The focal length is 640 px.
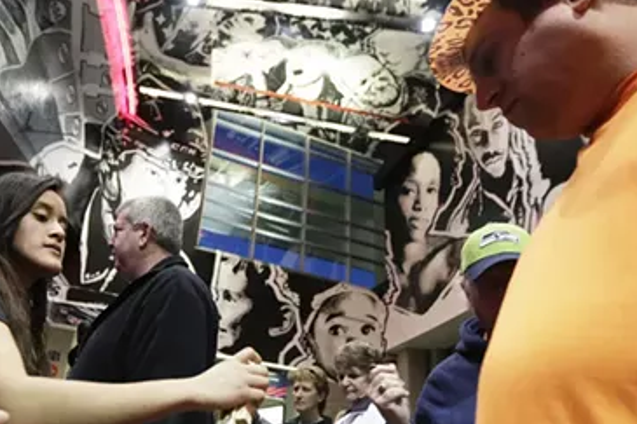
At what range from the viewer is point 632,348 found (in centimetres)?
62

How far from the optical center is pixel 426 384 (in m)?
2.27

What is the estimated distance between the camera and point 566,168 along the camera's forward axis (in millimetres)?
4973

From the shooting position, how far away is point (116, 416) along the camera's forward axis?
3.88 ft

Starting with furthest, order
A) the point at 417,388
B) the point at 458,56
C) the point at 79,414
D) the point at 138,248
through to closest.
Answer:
the point at 417,388 → the point at 138,248 → the point at 458,56 → the point at 79,414

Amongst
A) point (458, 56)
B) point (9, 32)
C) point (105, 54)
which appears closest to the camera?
point (458, 56)

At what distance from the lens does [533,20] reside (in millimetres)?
1150

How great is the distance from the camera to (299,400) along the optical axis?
413 centimetres

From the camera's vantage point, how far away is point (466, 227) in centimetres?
703

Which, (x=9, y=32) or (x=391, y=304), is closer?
(x=9, y=32)

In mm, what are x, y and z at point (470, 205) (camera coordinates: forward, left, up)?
(6995, -1555, 59)

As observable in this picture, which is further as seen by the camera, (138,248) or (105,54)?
(105,54)

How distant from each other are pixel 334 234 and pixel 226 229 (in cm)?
145

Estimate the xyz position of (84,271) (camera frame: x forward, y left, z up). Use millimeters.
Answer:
(7630, 2903, -734)

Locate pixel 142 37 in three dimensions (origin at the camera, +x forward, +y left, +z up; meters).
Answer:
(7.51, 2.09, 2.06)

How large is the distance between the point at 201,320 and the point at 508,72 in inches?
46.0

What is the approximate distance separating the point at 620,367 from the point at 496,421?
141mm

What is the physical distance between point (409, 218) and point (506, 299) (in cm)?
764

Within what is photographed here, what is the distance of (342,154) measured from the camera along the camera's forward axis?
8767 millimetres

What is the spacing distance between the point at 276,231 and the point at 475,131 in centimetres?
250

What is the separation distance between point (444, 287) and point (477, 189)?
3.74ft

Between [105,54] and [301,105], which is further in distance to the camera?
[301,105]

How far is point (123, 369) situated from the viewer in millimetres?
1881
